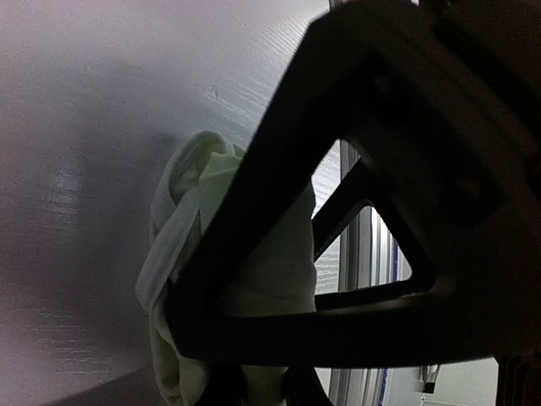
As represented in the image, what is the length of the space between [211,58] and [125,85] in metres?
0.041

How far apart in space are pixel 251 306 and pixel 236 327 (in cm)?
1.6

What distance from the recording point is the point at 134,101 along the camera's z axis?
0.078 meters

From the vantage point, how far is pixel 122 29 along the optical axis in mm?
74

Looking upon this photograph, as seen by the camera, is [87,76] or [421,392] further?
[421,392]

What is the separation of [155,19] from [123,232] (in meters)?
0.073

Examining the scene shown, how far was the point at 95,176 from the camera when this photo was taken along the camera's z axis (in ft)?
0.225

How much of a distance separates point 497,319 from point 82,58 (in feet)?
0.345

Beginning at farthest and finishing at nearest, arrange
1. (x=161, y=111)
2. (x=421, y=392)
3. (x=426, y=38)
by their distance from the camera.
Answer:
(x=421, y=392)
(x=161, y=111)
(x=426, y=38)

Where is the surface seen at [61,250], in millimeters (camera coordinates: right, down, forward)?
(-51, 13, 59)

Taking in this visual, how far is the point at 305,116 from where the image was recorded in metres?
0.048

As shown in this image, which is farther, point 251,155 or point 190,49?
point 190,49

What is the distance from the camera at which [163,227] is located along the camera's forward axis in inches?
3.08

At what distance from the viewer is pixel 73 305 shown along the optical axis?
0.197 ft

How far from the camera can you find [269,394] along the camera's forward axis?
6.0 centimetres

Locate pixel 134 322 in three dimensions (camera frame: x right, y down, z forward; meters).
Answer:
(-0.037, 0.036, 0.073)

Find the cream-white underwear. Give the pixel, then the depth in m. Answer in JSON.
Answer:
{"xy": [182, 222], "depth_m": 0.077}

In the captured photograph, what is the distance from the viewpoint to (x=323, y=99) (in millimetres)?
47
